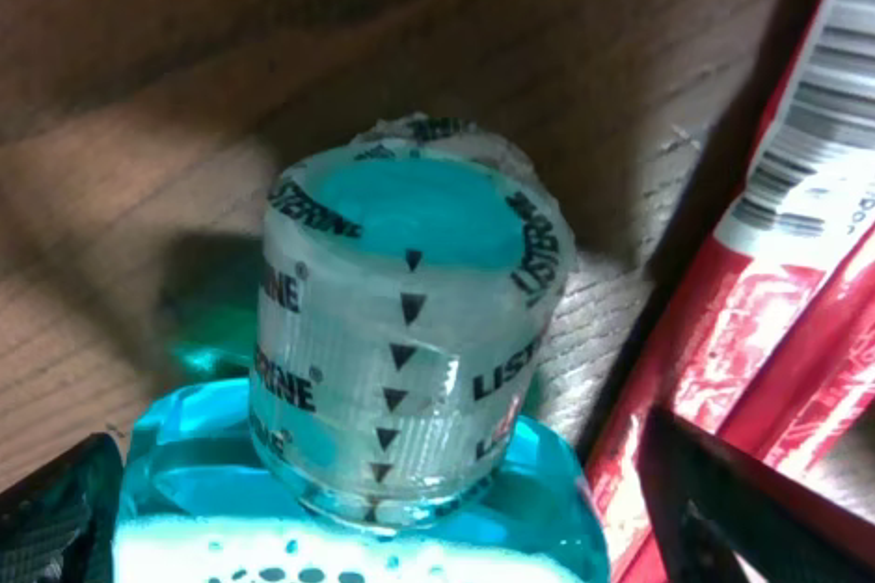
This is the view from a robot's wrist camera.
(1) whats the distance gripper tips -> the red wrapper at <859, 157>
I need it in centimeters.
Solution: 7.7 cm.
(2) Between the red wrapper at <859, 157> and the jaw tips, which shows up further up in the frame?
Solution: The red wrapper at <859, 157>.
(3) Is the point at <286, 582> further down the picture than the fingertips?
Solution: Yes.
